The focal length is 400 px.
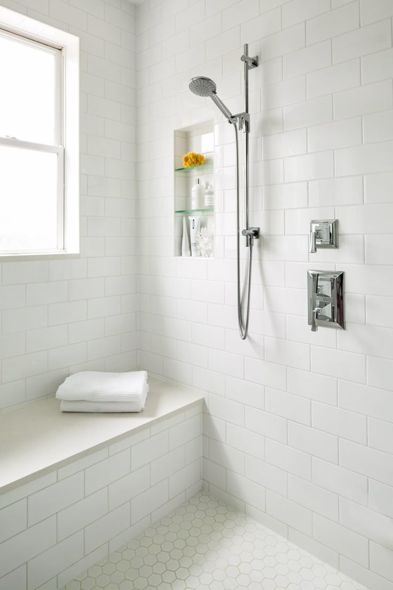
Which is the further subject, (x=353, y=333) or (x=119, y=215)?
(x=119, y=215)

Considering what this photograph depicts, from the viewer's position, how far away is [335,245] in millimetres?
1604

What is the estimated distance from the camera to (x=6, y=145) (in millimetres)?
2072

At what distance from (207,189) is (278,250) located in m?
0.63

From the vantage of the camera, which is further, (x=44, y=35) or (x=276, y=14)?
(x=44, y=35)

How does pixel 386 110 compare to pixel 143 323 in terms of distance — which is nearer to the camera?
pixel 386 110

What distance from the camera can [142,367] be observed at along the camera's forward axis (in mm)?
2592

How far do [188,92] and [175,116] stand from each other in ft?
0.48

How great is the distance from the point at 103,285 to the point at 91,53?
4.36ft

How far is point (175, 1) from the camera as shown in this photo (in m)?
2.21

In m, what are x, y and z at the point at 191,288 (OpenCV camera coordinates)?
(-0.03, -0.04, 2.24)

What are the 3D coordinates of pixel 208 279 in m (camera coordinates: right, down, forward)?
(0.06, -0.08, 2.14)

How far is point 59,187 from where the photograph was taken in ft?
7.57

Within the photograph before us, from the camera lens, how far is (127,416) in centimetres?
197

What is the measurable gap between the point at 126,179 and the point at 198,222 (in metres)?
0.59

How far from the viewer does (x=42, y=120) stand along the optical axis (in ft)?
7.34

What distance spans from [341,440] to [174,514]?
3.18ft

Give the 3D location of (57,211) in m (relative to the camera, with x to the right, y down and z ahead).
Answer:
(-0.81, -0.48, 2.31)

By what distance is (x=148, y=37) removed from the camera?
2402mm

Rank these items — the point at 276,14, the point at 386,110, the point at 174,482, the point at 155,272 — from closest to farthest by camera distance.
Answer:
the point at 386,110 < the point at 276,14 < the point at 174,482 < the point at 155,272

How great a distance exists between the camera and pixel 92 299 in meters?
2.36

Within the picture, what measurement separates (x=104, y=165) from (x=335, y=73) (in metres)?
1.36

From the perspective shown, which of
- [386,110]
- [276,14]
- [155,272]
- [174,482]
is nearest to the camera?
[386,110]
